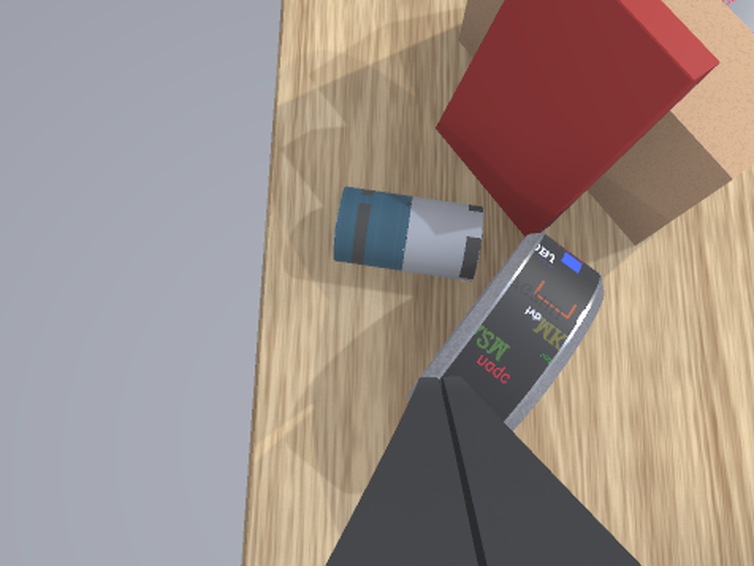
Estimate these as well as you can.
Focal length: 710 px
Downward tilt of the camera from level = 79 degrees
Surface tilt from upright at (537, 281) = 68 degrees
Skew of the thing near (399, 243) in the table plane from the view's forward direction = 82 degrees
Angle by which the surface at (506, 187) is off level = 75 degrees
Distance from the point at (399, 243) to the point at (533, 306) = 8 cm
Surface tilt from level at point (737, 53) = 0 degrees
